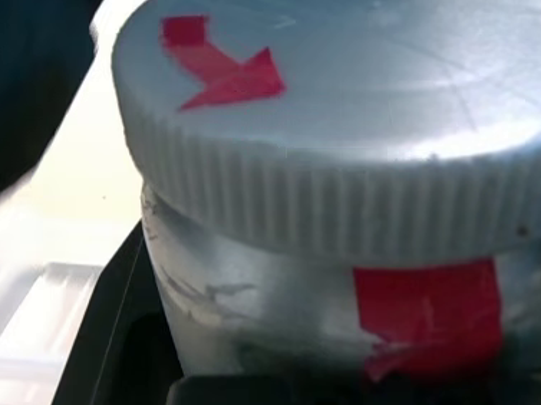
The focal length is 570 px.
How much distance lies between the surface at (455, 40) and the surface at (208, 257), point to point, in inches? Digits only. 1.5
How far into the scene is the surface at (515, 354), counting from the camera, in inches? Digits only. 2.6
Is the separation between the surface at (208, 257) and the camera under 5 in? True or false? True.
